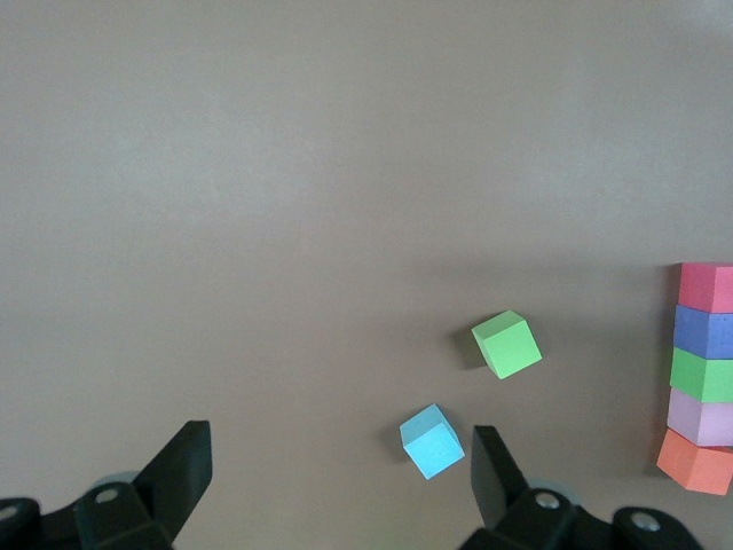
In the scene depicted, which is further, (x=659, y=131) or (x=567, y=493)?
(x=567, y=493)

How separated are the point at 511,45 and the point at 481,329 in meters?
0.368

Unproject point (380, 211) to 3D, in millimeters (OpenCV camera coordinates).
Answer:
(14, -91, 590)

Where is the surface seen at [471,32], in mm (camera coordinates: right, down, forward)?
(128, -311, 555)

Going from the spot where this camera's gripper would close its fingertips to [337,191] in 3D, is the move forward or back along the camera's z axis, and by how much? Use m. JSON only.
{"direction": "forward", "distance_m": 0.419}

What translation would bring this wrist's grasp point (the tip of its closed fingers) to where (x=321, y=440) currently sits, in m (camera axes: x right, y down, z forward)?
(-0.060, 0.171, 0.478)

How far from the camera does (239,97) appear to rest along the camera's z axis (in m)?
0.560

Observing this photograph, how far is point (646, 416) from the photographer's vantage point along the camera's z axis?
0.652 metres

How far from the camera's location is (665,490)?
2.208 feet

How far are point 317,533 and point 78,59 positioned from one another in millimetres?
726

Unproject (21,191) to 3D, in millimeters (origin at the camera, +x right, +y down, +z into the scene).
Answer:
(-452, -114, 570)

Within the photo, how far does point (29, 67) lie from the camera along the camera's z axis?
21.48 inches

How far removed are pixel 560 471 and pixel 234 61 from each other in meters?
0.732

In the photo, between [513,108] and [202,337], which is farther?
[202,337]

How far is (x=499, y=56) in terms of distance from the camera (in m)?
0.561

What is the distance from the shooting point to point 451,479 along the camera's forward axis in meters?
0.659

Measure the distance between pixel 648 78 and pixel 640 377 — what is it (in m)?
0.411

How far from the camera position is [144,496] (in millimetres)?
113

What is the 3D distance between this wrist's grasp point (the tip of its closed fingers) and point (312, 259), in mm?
448

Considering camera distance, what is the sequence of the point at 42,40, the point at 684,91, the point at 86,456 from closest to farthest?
the point at 42,40 < the point at 684,91 < the point at 86,456

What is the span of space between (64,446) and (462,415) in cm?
57.3

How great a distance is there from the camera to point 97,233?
58.2 centimetres

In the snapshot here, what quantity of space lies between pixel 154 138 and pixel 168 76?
0.258 feet

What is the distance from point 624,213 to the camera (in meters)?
0.600

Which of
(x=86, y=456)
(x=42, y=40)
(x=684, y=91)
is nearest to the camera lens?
(x=42, y=40)

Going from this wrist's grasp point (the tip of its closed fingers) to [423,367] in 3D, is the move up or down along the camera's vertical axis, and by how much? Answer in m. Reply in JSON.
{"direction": "down", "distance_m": 0.061}
